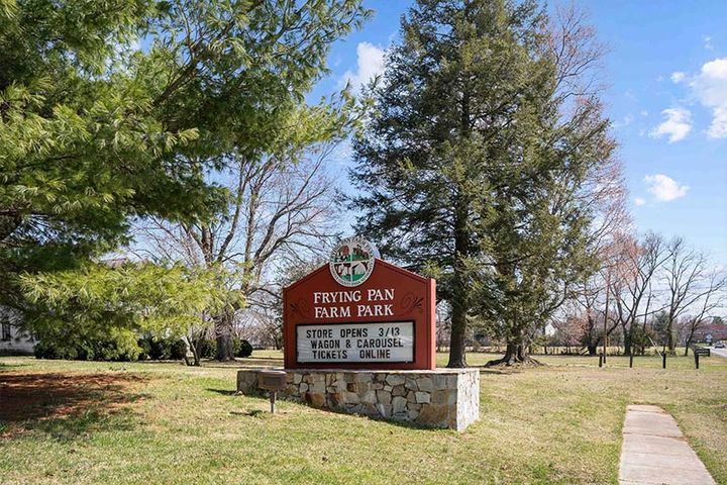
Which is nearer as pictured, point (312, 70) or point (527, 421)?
point (312, 70)

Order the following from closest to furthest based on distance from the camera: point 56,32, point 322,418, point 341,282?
point 56,32 < point 322,418 < point 341,282

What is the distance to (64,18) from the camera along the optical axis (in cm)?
704

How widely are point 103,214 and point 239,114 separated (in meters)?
2.17

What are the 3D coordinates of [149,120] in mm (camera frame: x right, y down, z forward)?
(-2309, -1315, 6598)

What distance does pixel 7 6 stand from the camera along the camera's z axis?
20.6 feet

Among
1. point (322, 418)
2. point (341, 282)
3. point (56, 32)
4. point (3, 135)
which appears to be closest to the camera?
point (3, 135)

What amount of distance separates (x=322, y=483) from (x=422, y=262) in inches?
606

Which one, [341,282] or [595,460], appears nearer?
[595,460]

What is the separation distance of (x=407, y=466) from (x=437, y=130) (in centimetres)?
1579

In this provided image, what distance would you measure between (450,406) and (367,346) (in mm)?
1803

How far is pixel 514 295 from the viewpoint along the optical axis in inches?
794

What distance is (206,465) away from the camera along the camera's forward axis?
5.98 metres

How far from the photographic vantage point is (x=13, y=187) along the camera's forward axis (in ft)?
19.6

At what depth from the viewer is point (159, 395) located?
31.4 ft

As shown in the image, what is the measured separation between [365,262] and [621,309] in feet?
174

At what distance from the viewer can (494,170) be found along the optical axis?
2050 cm

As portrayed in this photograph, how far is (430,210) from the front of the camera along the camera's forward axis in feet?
68.4

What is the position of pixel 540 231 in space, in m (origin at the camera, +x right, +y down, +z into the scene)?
(5.74, -0.34, 19.77)

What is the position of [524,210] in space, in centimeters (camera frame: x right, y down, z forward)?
(548, -108, 2077)

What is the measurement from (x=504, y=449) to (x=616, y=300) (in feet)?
154

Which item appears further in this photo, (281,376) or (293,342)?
(293,342)

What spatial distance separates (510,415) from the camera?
37.1 ft
